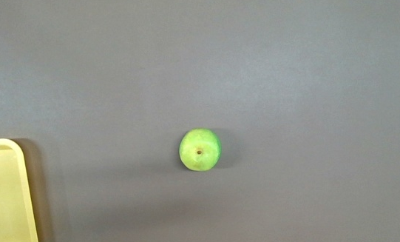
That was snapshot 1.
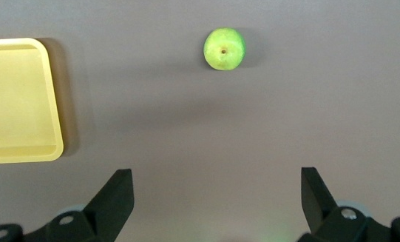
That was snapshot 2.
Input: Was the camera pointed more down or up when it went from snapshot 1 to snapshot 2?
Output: Down.
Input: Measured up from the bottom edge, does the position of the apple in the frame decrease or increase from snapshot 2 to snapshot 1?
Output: Decrease.
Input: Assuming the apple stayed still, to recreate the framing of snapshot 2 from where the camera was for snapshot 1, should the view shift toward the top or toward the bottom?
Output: Toward the bottom.
